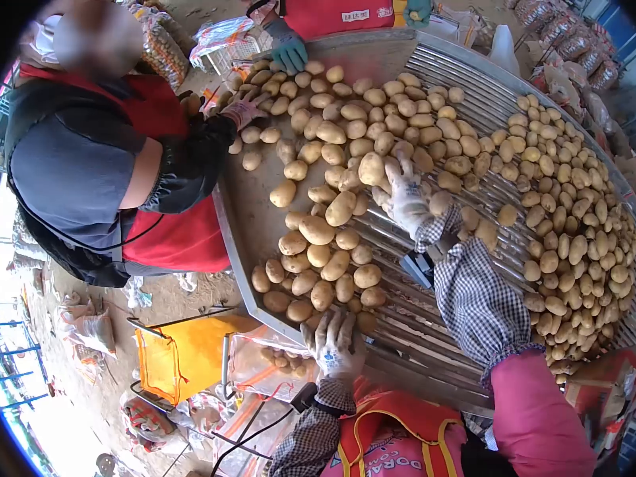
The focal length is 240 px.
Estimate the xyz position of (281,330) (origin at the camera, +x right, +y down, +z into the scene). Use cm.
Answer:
(-7.8, 19.1, 47.7)

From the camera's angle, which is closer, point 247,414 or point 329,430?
point 329,430

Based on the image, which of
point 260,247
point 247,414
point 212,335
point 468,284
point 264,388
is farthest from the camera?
point 212,335

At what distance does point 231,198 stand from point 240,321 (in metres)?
0.733

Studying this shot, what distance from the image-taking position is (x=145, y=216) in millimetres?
385

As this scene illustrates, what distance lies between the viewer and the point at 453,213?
0.346m

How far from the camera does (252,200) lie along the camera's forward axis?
1.894ft

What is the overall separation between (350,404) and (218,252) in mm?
548

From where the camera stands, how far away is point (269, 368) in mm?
886

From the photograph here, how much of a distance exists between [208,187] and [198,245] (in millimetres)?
259

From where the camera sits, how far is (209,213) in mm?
629

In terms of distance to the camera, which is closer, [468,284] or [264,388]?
[468,284]

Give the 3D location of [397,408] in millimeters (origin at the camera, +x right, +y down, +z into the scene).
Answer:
(120, 265, 296)

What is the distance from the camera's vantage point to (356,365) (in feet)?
1.362

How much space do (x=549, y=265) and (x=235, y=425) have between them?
44.50 inches

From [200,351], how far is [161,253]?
2.420 feet

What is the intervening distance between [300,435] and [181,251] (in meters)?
0.483

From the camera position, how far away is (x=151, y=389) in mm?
639

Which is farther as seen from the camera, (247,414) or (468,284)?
(247,414)

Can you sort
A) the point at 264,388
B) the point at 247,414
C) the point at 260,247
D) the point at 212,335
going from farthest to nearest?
the point at 212,335 > the point at 247,414 > the point at 264,388 > the point at 260,247

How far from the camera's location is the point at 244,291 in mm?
497

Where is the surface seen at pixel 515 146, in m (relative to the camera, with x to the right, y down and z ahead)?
(0.521, -0.251, 0.453)

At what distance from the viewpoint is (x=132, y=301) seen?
1420 millimetres
